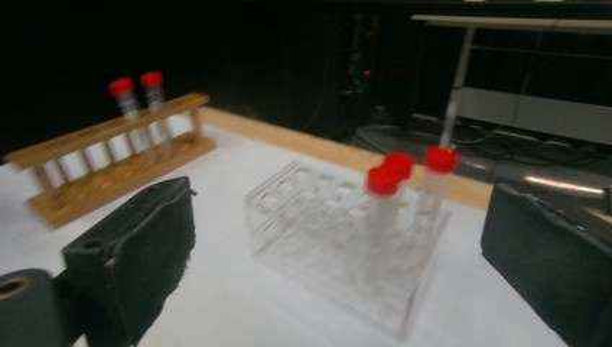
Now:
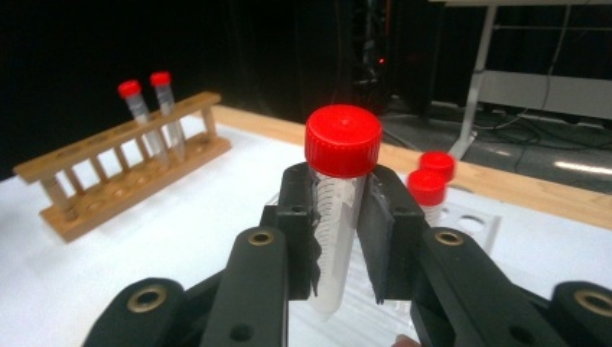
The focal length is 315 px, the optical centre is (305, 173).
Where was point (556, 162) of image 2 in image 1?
[526, 177]
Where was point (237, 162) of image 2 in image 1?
[221, 161]
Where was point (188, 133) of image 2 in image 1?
[175, 132]
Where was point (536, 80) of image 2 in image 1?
[509, 98]
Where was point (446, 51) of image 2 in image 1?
[428, 66]
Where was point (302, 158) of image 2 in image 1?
[282, 159]
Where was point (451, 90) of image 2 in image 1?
[431, 104]
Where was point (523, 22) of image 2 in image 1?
[499, 44]
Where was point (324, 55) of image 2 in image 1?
[311, 64]
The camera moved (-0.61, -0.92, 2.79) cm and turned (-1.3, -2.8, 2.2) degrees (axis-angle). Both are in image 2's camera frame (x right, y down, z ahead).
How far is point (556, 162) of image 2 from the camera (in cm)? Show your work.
Same point in image 1: (526, 177)
Lens distortion: small
Corrected for the turn = (526, 177) rotated by (1.3, 2.8, -2.2) degrees = (550, 161)
Disparity in x = 550 − 556 = -6 px, too small to triangulate
Estimated depth ≈ 143.2 cm
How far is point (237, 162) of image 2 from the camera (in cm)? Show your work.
Same point in image 1: (221, 161)
Lens distortion: small
Corrected for the turn = (221, 161) rotated by (1.3, 2.8, -2.2) degrees = (237, 157)
Disparity in y = 157 − 162 = -5 px, too small to triangulate
Estimated depth ≈ 45.1 cm
